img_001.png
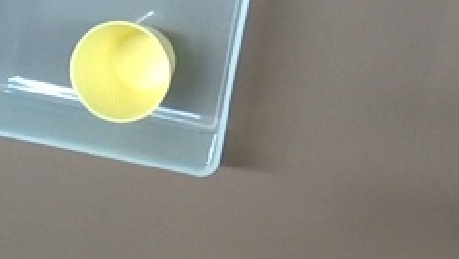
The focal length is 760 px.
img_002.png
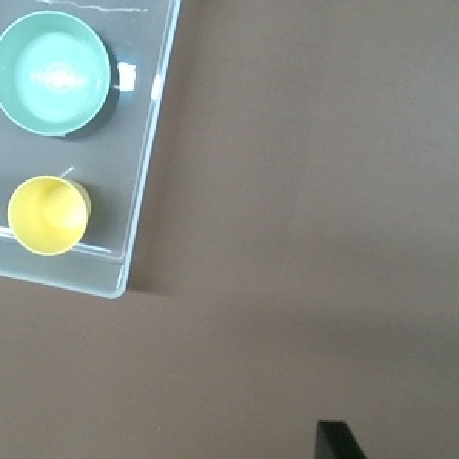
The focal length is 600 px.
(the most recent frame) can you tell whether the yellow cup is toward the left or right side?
left

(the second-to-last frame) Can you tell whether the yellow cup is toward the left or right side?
left

